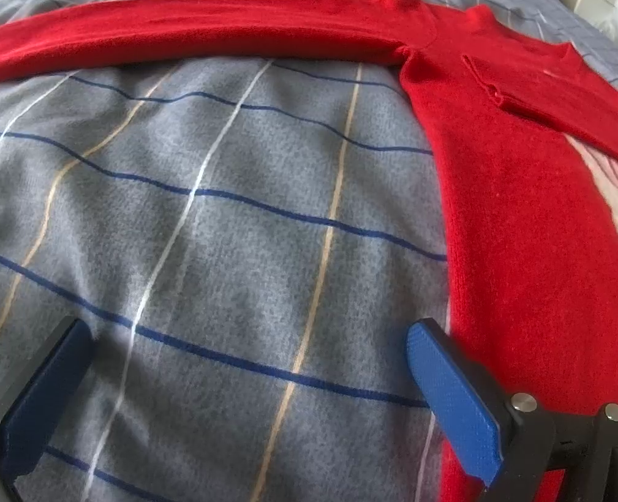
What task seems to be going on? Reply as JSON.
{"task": "handling or folding a red garment"}
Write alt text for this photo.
A robot gripper with blue pads hovers over a red garment on checked grey bedding.
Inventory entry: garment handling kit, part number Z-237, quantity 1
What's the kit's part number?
The kit's part number is Z-237.
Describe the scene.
A red long-sleeved garment lies spread out on grey fabric patterned with crossing blue, white and tan lines. Two blue-padded gripper fingers reach in from the lower left and lower right.
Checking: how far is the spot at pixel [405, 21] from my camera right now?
The photo places the spot at pixel [405, 21] at a depth of 24.4 cm.
